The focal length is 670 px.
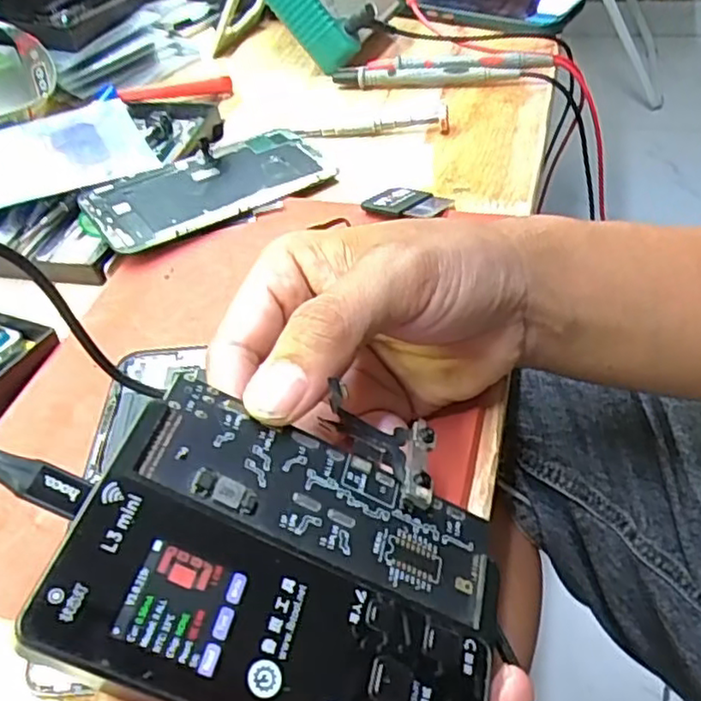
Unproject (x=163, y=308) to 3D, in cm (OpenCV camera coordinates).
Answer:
(-9.2, -2.1, 32.8)

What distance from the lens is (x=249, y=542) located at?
16.0 centimetres

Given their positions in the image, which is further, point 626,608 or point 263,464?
point 626,608

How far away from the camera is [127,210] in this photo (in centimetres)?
36.6

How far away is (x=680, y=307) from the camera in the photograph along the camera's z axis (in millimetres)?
258

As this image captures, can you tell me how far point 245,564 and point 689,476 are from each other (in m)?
0.272

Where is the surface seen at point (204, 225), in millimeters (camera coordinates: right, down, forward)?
(-79, -67, 362)

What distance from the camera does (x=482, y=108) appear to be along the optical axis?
0.441 metres

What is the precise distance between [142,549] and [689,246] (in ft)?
0.755

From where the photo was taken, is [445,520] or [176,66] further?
[176,66]

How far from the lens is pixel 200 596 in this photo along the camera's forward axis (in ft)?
0.491

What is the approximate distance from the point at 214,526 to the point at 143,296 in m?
0.203

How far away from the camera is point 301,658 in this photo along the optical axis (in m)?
0.150

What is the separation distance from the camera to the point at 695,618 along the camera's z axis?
34.8cm

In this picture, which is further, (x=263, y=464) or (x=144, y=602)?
(x=263, y=464)

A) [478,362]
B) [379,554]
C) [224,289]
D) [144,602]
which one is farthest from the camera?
[224,289]

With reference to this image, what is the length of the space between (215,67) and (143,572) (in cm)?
49.7

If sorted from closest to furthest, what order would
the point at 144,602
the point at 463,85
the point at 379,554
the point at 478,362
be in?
the point at 144,602 < the point at 379,554 < the point at 478,362 < the point at 463,85

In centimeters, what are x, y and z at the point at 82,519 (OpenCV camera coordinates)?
(-5.9, 3.7, 14.7)

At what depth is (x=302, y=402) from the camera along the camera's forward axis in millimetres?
182

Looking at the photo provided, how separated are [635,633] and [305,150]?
1.126 feet

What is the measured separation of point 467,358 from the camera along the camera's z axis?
0.796ft

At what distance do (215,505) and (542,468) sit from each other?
22.7 centimetres
